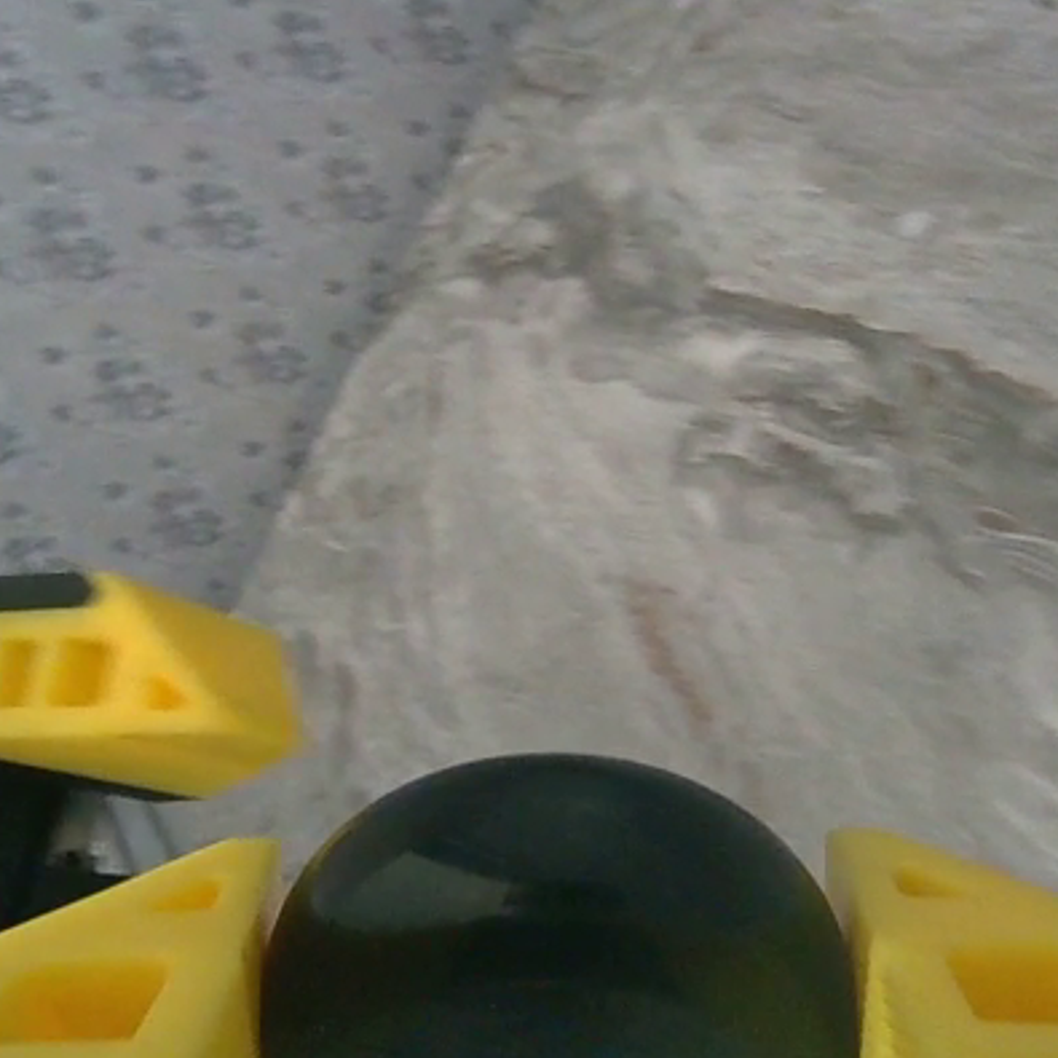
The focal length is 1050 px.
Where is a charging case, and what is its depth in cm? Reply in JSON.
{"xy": [561, 957], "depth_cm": 7.0}
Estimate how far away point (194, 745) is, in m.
0.147
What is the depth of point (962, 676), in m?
0.269
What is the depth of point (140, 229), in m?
0.601
